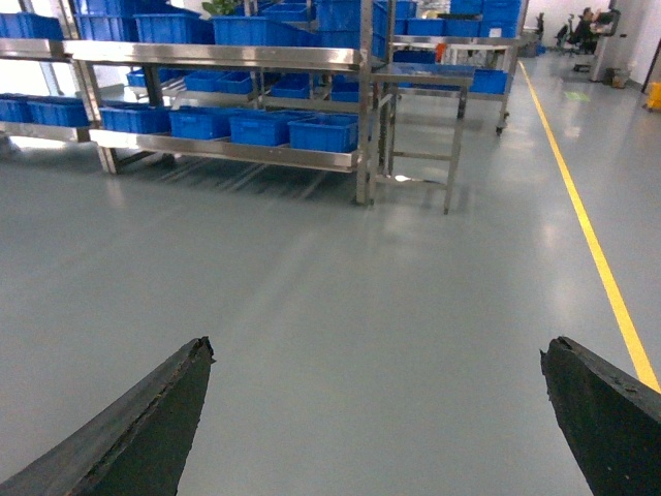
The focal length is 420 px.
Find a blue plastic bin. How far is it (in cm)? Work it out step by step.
Location: (326, 131)
Endpoints: (290, 133), (357, 133)
Apparent size = 357 - 290 = 67 px
Actual size ≈ 39.2 cm
Depth = focal length * actual size / apparent size = 420 * 39.2 / 67 = 245.7 cm
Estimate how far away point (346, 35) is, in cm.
245.0
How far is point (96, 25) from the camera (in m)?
2.501
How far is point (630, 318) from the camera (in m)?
1.648
